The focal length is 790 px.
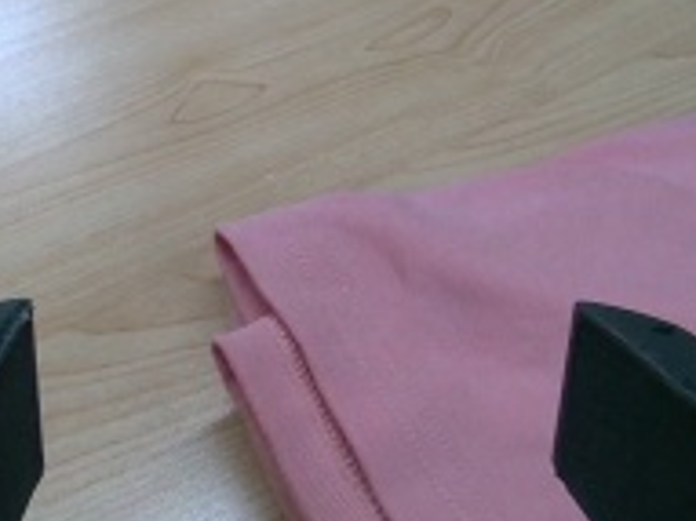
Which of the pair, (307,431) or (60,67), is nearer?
(307,431)

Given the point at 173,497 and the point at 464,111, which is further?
the point at 464,111

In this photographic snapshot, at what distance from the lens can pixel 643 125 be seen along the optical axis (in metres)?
0.247

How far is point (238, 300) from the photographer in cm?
17.3

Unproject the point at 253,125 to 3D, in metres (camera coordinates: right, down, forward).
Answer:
(-0.028, -0.039, 0.228)

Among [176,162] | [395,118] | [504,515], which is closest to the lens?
[504,515]

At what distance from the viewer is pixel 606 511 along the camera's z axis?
93 mm

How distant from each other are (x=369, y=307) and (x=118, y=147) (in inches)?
3.76

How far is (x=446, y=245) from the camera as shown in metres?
0.174

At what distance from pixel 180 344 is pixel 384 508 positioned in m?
0.067

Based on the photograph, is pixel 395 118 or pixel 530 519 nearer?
pixel 530 519

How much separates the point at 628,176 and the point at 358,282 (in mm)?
79

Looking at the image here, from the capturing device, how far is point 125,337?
7.03 inches

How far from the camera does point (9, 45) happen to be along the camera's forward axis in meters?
0.238

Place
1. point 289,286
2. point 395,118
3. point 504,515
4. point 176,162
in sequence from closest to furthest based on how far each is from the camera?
1. point 504,515
2. point 289,286
3. point 176,162
4. point 395,118

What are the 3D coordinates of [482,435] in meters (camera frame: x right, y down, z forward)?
(0.025, 0.033, 0.152)

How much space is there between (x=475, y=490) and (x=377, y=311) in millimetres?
41

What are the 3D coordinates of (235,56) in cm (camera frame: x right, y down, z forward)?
(-3.6, -6.3, 24.6)

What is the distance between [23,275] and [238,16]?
0.119m

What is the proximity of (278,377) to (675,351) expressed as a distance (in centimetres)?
7.7

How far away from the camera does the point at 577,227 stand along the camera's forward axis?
0.608 ft

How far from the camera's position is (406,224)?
0.581 ft

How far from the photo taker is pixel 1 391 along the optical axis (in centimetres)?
8.1
